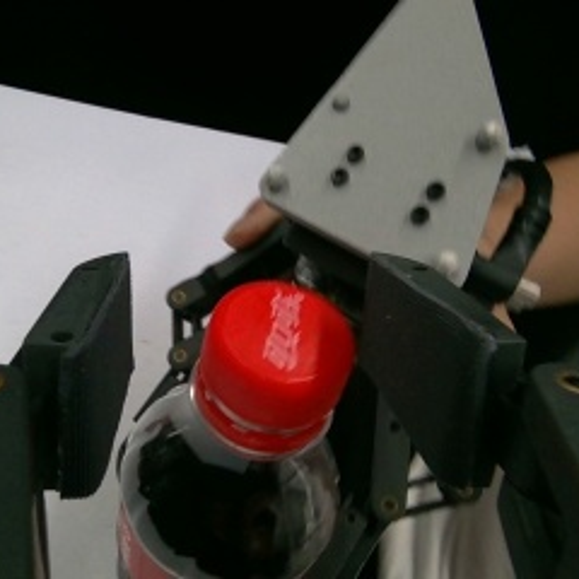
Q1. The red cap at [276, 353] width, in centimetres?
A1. 2.6 cm

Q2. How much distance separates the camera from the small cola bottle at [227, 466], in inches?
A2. 4.7 in

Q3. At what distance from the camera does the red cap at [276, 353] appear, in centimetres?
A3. 9.2 cm

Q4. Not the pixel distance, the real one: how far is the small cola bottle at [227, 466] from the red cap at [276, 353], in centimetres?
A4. 4.0 cm

